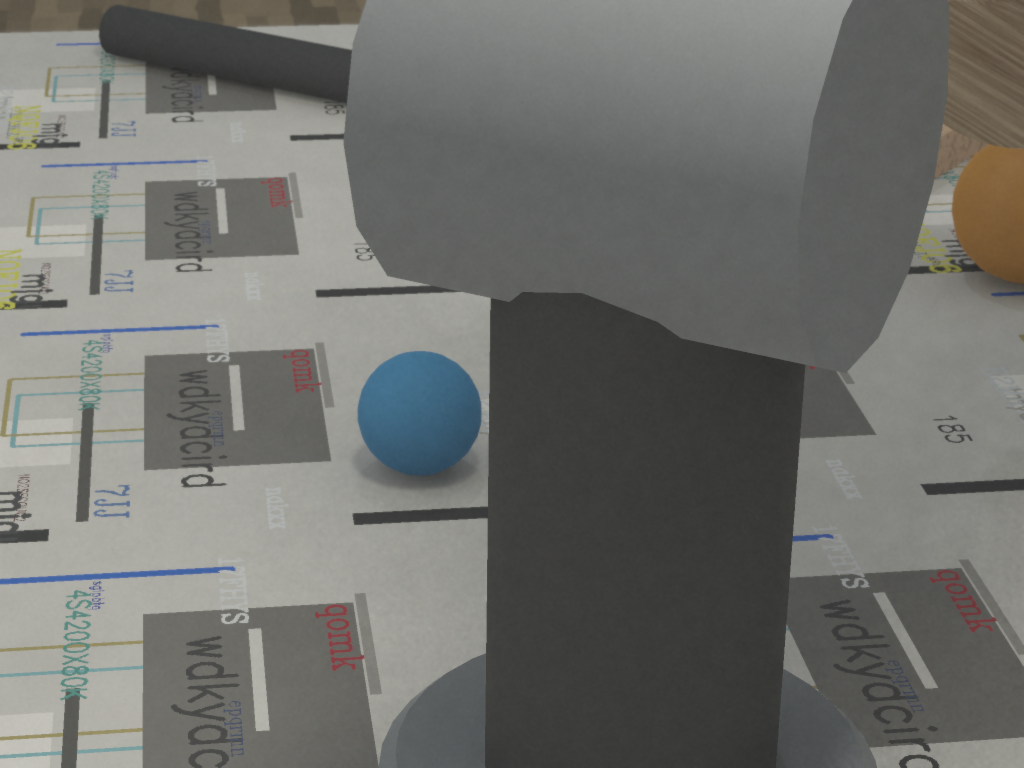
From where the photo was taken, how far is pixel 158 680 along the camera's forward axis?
2.119 ft

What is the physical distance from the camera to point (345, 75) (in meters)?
1.09

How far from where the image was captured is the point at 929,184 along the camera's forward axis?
20.04 inches

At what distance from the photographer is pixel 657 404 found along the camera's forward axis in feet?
1.57

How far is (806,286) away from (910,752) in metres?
0.21

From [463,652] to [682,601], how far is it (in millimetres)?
170

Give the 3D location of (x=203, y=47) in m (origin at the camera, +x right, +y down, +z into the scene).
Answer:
(-0.147, -0.160, 1.126)

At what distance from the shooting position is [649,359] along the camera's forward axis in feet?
1.56

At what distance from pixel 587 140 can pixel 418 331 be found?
0.42 meters

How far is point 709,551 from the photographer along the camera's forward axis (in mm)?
497

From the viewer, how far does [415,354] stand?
2.459 feet

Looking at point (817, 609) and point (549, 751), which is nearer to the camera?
point (549, 751)

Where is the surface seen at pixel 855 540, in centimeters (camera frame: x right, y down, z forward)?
(10.5, 4.8, 72.5)

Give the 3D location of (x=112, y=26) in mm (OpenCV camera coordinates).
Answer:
(-195, -174, 1151)

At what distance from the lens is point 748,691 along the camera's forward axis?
0.52 m

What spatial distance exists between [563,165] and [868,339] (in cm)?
8.1

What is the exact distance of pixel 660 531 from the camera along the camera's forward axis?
493 mm

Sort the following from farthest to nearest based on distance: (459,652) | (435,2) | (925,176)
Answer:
(459,652) → (925,176) → (435,2)

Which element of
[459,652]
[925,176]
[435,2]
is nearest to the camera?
[435,2]

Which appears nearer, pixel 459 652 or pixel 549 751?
pixel 549 751

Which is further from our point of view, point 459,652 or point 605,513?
point 459,652

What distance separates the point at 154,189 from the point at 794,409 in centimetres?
54.4

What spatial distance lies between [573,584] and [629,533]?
18 mm
